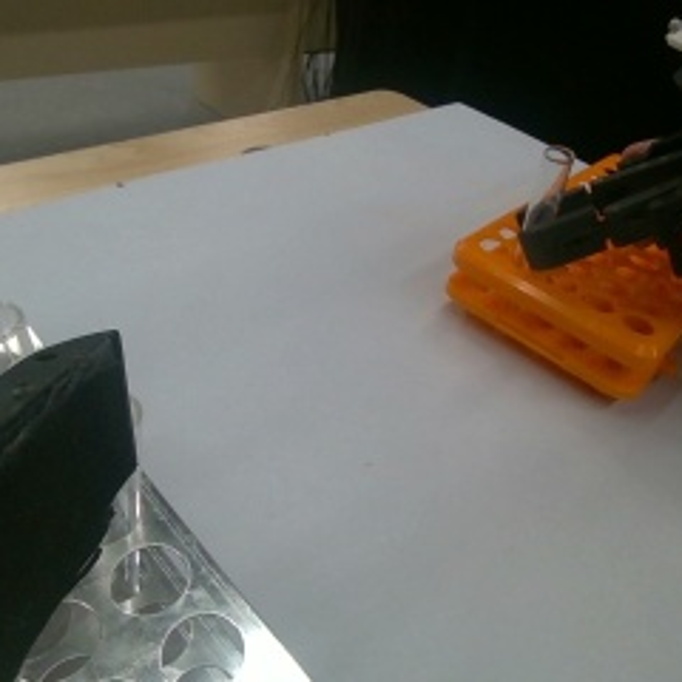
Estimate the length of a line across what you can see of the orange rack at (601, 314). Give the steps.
Real size ≈ 12.2 cm
Edges: (481, 230), (674, 346)
Size in pixels = sqrt((674 - 481)^2 + (346 - 230)^2) = 225 px
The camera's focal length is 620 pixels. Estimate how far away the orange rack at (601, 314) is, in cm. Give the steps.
Distance = focal length * real size / size in pixels = 620 * 12.2 / 225 = 33.6 cm
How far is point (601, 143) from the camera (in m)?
1.196
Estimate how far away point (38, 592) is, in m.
0.066
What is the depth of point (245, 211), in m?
0.433
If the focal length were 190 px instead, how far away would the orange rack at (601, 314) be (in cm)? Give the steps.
Distance = focal length * real size / size in pixels = 190 * 12.2 / 225 = 10.3 cm
